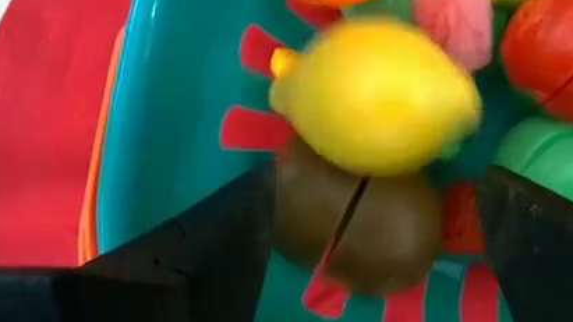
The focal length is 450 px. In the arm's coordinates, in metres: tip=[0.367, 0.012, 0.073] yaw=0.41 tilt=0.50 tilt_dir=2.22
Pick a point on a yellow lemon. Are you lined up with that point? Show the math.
Yellow lemon: pixel (371, 98)
Where the gripper would land: (381, 185)
Gap right in the image: about -0.001 m
Gap up in the image: about 0.023 m
Image right, in the arm's axes = (cos(yaw), sin(yaw)) = (cos(0.41), sin(0.41)) = (0.917, 0.399)
Image up, in the arm's axes = (-sin(yaw), cos(yaw)) = (-0.399, 0.917)
Move = gap right * image right + gap up * image up = -0.001 * (0.917, 0.399) + 0.023 * (-0.399, 0.917) = (-0.010, 0.021) m
Goal = tip + move = (0.367, 0.012) + (-0.010, 0.021) = (0.357, 0.033) m
Distance to move = sqrt((-0.010)^2 + 0.021^2) = 0.023 m
Lined up (within 0.02 m)? 0.023 >= 0.02, so no
